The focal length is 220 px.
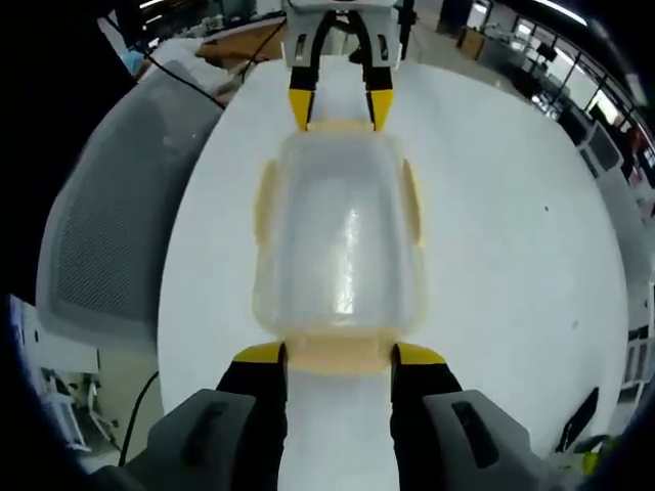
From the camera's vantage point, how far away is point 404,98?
0.32 meters

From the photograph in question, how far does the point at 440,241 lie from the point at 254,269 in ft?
0.64

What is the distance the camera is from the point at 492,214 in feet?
0.75

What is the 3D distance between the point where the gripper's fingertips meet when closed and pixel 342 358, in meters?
0.02

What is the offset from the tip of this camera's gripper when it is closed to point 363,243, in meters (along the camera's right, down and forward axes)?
(0.012, -0.060, 0.060)

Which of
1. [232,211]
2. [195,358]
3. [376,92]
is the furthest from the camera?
[232,211]

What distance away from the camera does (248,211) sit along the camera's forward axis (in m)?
0.23

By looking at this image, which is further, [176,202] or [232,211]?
[176,202]

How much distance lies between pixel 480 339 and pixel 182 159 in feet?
1.63

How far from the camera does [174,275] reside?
0.20 meters

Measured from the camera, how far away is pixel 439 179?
245 millimetres

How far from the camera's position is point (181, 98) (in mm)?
225

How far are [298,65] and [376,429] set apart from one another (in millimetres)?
333

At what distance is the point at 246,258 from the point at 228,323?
70mm

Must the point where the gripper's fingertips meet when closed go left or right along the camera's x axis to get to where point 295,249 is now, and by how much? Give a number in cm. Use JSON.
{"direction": "left", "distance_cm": 4.7}

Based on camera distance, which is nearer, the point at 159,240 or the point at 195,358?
the point at 195,358

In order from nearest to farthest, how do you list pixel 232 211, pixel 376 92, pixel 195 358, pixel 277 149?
pixel 376 92
pixel 195 358
pixel 232 211
pixel 277 149

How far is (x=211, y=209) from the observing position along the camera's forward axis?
0.23 metres

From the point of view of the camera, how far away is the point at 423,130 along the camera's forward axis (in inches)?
11.07

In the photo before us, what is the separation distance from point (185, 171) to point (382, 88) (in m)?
0.34

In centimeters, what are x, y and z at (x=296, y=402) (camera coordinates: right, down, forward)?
(-3.7, 14.1, 16.1)

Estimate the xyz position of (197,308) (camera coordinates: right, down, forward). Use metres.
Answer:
(-0.149, 0.063, 0.191)

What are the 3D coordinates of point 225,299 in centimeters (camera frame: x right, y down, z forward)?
(-11.2, 5.1, 19.5)

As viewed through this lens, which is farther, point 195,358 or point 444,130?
point 444,130

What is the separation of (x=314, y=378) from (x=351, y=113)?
0.35 meters

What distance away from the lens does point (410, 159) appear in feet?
0.84

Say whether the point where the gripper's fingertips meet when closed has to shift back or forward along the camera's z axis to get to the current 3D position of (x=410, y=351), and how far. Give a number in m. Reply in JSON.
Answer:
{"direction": "back", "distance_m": 0.036}
